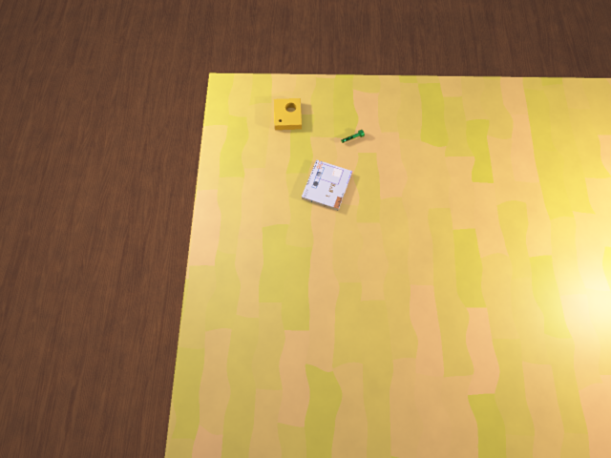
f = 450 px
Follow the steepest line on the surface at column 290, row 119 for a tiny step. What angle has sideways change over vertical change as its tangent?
89 deg
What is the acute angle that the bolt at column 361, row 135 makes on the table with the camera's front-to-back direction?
65 deg
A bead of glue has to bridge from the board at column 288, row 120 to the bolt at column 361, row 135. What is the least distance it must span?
8 cm
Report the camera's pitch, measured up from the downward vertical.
21 deg
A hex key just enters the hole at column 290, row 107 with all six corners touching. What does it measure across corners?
2 cm
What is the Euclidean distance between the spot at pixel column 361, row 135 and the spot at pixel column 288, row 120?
15 cm
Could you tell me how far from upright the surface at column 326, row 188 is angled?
90 deg
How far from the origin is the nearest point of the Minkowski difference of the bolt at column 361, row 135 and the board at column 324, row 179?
5 cm
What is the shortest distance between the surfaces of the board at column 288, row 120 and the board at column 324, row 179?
8 cm
